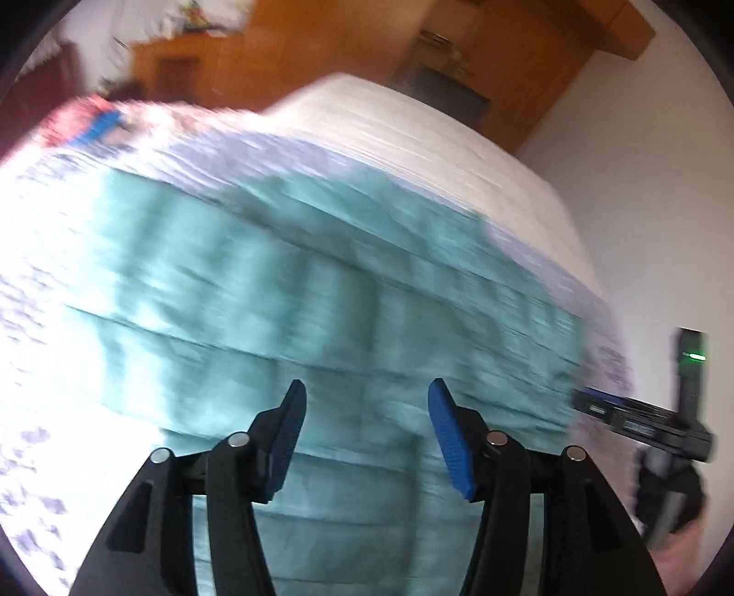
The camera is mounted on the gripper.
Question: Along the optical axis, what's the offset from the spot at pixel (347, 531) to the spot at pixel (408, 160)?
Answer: Along the optical axis, the spot at pixel (408, 160) is offset behind the spot at pixel (347, 531) by 0.332 m.

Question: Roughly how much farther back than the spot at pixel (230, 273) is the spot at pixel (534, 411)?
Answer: Measured from the camera, the spot at pixel (534, 411) sits behind the spot at pixel (230, 273) by 0.057 m.

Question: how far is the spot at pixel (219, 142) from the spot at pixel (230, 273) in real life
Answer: Measured point to point, the spot at pixel (230, 273) and the spot at pixel (219, 142) are 0.223 m apart.

